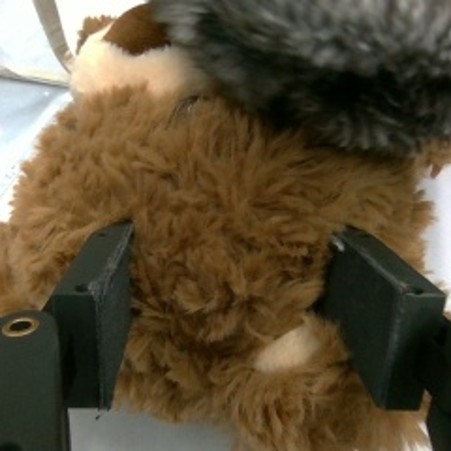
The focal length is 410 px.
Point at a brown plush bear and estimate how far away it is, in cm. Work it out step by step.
Location: (237, 196)
Edges: (178, 419), (279, 130)
Apparent size = √((279 − 178)² + (419 − 130)²) = 306 px
True size ≈ 7.3 cm
Distance = focal length × true size ÷ apparent size = 410 × 7.3 ÷ 306 = 9.8 cm
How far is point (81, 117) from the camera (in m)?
0.106
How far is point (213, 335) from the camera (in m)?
0.090
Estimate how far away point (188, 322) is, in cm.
9.2
